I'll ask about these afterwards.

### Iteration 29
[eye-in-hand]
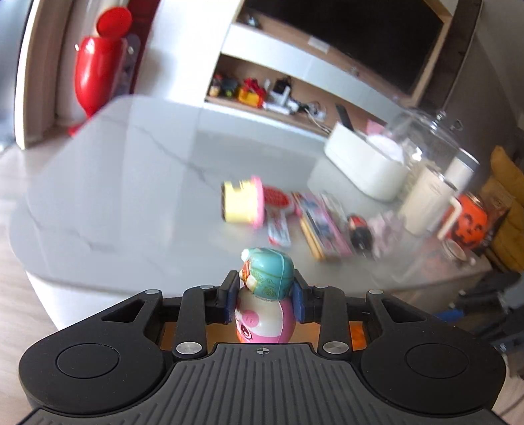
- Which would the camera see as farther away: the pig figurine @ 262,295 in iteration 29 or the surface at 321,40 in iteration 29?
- the surface at 321,40 in iteration 29
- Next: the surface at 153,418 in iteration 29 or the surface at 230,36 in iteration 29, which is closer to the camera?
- the surface at 153,418 in iteration 29

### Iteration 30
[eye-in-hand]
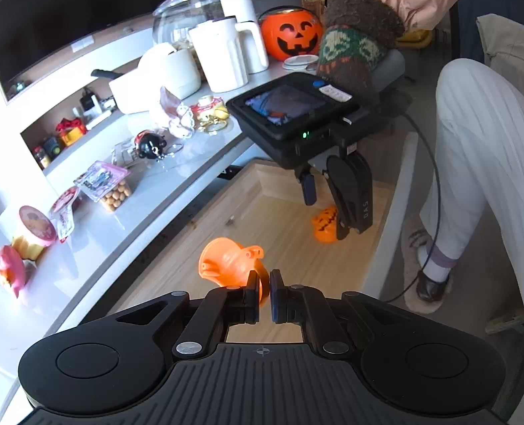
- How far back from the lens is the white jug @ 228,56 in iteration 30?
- 383 mm
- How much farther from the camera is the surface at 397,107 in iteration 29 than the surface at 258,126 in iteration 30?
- 1669 mm
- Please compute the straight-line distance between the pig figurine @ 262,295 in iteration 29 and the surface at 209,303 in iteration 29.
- 29 mm
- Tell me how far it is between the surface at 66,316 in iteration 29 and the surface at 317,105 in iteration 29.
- 2194 mm
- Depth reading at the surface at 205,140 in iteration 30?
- 273 mm
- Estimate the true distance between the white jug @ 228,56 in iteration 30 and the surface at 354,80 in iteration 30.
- 287 mm
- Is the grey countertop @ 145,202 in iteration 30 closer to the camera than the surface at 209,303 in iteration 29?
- nope
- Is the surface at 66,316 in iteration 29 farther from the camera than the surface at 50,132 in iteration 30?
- nope
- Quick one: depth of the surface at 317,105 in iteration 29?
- 1994 mm
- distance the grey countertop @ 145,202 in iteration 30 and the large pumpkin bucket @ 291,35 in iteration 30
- 511 mm
